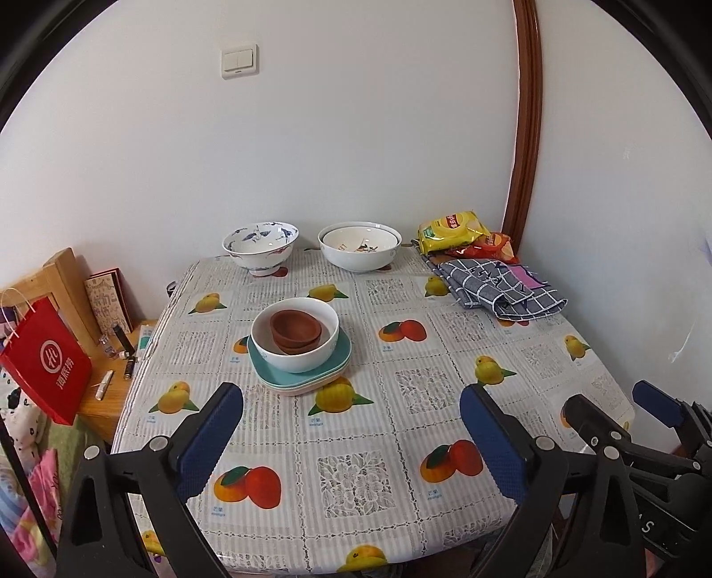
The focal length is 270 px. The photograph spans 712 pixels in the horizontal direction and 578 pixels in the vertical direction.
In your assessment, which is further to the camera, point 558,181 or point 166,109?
point 558,181

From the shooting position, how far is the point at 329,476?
0.884 ft

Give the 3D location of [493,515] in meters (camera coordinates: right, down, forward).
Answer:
(0.164, 0.237, 0.217)

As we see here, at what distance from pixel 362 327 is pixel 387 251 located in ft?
0.616

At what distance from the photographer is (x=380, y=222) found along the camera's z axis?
72.7 cm

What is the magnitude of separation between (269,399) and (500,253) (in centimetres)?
62.2

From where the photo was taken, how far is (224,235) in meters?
0.663

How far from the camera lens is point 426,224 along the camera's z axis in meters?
0.689

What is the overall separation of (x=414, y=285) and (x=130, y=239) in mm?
804

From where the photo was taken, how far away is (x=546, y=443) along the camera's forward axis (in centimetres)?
6.6

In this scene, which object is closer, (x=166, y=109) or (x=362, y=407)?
(x=362, y=407)

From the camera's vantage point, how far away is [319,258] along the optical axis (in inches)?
26.49

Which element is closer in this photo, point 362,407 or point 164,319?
point 362,407

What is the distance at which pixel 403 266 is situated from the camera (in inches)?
25.49

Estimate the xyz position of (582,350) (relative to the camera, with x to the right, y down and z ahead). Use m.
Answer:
(0.478, 0.085, 0.412)

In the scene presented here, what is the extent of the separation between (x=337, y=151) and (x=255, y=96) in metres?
0.257

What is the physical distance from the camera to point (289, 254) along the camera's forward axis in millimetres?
591

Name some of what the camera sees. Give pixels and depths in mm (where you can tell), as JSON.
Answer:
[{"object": "counter", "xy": [356, 445], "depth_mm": 303}, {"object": "blue-patterned bowl", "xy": [260, 249]}, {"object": "white bowl", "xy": [293, 362], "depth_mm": 328}, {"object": "folded checked cloth", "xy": [499, 289]}, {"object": "red paper bag", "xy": [45, 360]}]
